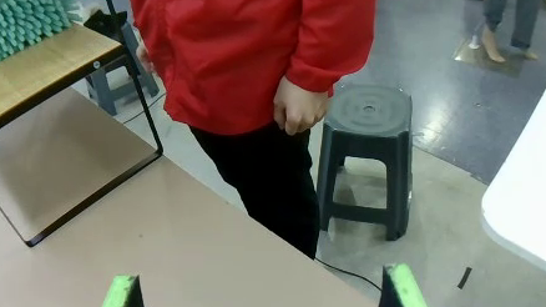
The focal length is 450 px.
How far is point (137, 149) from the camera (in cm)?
59.2
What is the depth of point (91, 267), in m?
0.450
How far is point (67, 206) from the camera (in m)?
0.528
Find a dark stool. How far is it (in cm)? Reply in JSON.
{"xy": [369, 121], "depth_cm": 127.9}
